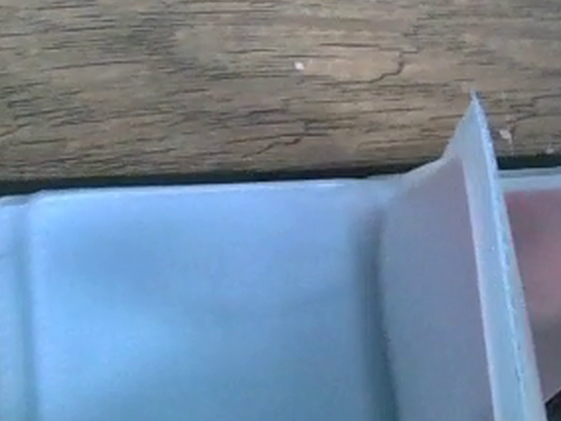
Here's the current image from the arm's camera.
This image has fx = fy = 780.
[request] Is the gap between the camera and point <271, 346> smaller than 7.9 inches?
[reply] yes
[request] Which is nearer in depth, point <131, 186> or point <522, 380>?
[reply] Point <522, 380> is closer to the camera.
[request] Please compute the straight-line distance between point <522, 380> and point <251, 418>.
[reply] ~2.0 inches
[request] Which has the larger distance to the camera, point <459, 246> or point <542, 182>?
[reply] Farther: point <542, 182>
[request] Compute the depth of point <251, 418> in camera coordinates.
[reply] Maybe 5.1 inches.
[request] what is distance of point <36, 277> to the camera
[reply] It's about 4.8 inches away.
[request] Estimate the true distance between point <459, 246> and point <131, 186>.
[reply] approx 2.2 inches
